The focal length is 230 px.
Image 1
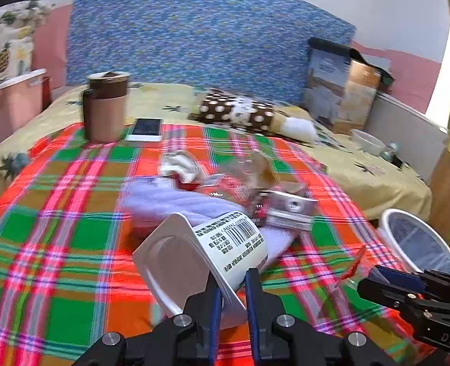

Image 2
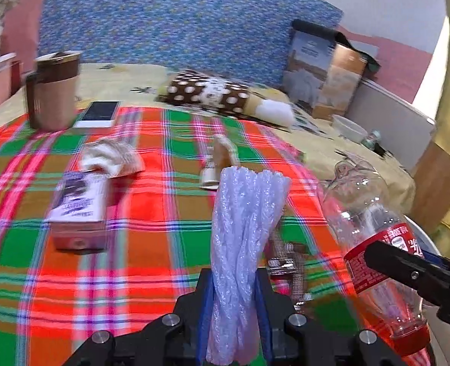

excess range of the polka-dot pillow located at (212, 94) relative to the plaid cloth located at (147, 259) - 587 millimeters
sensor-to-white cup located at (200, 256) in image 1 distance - 107 millimeters
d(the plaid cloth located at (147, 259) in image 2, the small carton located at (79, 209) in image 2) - 73 millimeters
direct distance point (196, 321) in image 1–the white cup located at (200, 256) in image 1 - 37 millimeters
